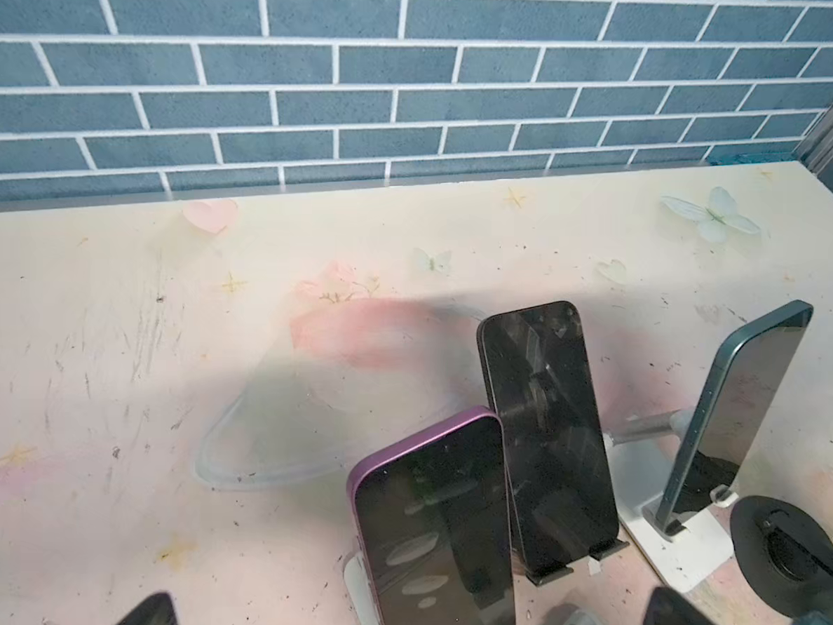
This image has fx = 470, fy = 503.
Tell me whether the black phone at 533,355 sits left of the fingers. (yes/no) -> no
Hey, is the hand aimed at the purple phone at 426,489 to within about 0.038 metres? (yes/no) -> no
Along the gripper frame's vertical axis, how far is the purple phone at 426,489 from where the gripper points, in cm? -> 5.2 centimetres down
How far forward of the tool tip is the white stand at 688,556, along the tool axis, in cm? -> 17.8 centimetres
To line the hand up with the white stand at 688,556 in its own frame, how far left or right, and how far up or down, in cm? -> 21.0 centimetres right and 20.1 centimetres down
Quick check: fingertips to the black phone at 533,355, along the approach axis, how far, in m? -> 0.191 metres
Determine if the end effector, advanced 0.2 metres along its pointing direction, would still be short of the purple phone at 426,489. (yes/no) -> no
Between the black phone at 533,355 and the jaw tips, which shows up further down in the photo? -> the jaw tips
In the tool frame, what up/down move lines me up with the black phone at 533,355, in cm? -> 5.1 centimetres down
